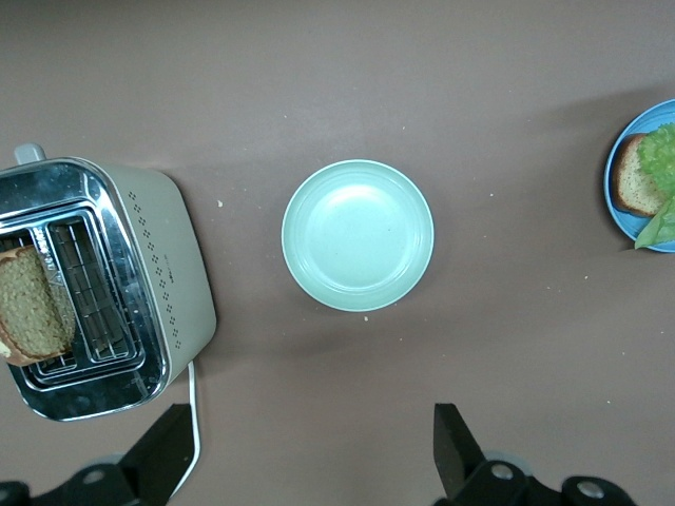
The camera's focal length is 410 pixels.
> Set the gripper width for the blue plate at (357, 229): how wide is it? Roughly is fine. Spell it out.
twenty centimetres
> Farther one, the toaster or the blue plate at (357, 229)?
the blue plate
